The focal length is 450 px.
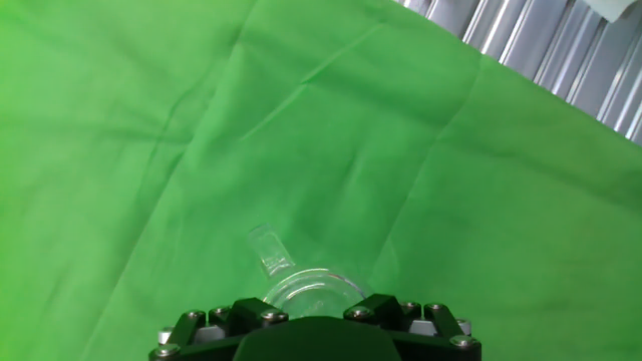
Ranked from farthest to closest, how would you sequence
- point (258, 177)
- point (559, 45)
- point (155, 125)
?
1. point (559, 45)
2. point (258, 177)
3. point (155, 125)

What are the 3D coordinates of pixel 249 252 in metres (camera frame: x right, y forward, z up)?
(-0.058, 0.353, -0.059)

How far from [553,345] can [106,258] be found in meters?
0.40

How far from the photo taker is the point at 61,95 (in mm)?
307

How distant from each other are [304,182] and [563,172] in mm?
238

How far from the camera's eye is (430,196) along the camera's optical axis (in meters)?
0.39

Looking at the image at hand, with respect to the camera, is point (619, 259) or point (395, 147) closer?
point (395, 147)

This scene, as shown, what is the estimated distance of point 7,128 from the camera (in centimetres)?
30.1

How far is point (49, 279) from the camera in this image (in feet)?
1.05

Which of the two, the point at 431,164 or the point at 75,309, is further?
the point at 431,164

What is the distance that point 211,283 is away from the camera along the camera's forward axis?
348 mm

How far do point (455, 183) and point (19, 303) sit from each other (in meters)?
0.34

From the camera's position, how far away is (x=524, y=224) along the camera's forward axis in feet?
1.35

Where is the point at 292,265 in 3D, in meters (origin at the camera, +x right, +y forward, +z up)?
(-0.025, 0.357, -0.070)

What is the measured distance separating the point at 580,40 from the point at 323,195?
0.27m

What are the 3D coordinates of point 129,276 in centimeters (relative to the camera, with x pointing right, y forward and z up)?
(-14.2, 33.3, -7.3)

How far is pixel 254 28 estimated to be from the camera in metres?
0.33

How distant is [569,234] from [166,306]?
0.36 metres

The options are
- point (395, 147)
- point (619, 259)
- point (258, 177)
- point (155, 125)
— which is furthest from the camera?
point (619, 259)

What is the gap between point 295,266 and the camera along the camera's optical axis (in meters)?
0.36

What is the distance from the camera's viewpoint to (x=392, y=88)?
36.5 cm

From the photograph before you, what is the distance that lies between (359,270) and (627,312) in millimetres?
287

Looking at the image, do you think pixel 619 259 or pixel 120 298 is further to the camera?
pixel 619 259
